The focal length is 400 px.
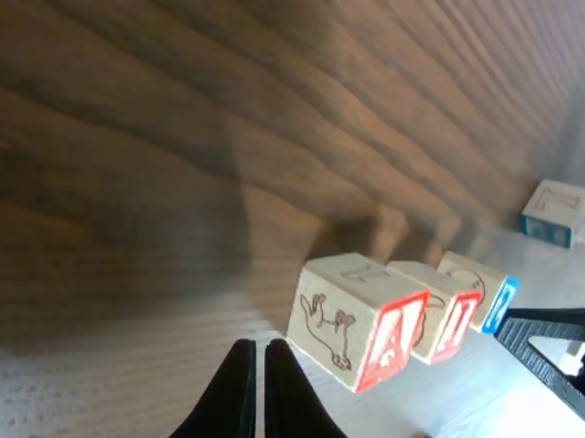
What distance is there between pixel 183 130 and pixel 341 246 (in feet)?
0.250

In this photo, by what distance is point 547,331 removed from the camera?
0.217m

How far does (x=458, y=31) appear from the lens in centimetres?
14.7

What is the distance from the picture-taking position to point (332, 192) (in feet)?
0.418

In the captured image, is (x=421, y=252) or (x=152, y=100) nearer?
(x=152, y=100)

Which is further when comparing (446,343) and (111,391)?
(446,343)

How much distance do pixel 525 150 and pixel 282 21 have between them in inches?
8.04

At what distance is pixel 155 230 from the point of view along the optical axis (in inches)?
3.43

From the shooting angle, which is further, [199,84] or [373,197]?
[373,197]

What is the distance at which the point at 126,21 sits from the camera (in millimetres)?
68

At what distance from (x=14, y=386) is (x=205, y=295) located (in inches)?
1.83

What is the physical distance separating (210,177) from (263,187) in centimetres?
1.8

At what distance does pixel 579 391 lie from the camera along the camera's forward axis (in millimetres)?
214

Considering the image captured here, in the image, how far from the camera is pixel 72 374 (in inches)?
3.32

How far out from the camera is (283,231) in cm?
11.8

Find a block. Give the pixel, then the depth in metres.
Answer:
(358,337), 0.114 metres

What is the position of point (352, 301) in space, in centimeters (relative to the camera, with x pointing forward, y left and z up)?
(11.5, -1.7, -2.3)

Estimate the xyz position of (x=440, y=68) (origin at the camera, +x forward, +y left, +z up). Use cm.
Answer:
(14.7, -5.3, 5.4)
